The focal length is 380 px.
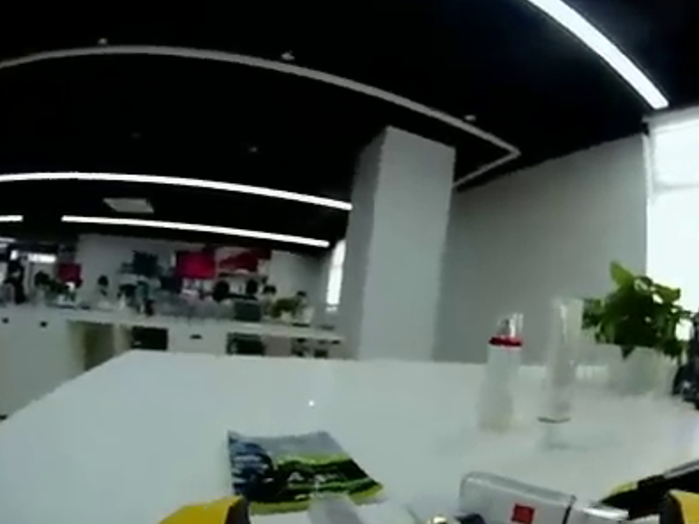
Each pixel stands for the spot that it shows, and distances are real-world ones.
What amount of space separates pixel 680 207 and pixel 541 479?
2537mm

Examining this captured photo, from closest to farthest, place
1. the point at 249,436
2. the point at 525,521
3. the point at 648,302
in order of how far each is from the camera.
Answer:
1. the point at 525,521
2. the point at 249,436
3. the point at 648,302

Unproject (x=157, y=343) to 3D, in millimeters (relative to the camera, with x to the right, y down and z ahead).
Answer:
(-1308, 459, 2229)

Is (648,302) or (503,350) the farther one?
(648,302)

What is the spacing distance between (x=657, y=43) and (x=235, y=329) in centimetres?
334.6

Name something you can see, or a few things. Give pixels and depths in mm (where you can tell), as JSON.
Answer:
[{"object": "potted plant", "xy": [643, 318], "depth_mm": 775}, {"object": "red label", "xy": [526, 512], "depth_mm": 181}, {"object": "white table", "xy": [131, 450]}, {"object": "green sachet", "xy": [295, 468], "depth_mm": 283}]

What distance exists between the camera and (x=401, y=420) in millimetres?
470

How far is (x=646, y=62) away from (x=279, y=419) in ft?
9.209

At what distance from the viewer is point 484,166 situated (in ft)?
11.538

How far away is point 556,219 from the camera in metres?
2.772

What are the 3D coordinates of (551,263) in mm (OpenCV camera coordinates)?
(1622, -26, 2725)

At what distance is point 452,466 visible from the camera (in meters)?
0.312

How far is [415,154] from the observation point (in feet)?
10.612

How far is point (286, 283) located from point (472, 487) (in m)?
5.067

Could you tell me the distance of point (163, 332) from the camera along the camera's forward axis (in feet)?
7.205

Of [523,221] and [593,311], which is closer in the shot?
[593,311]

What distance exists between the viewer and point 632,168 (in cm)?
214.2

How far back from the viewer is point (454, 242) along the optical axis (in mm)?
4052
